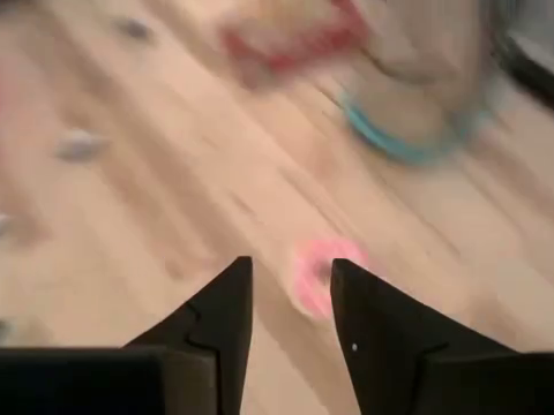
Of the donut at (321, 274) and the spot at pixel (418, 35), the one in front from the camera's view is the donut at (321, 274).
Measured point to point, the donut at (321, 274) and the spot at pixel (66, 119) are 36.7 centimetres apart.
The distance between the camera and the spot at pixel (255, 28) comes out to 45.3 centimetres.
Relative to the camera, the spot at pixel (66, 119) sits at a depth of 46.0 centimetres.
Straight-line distance, the spot at pixel (219, 227) to the spot at pixel (49, 133): 26.2 centimetres.
How much farther the spot at pixel (49, 133) is than the spot at pixel (219, 227) from the camera: 6.5 centimetres.
The spot at pixel (43, 209) appears at a camera distance of 42.1 centimetres.
The scene depth at the spot at pixel (516, 108) is 39.8 centimetres.
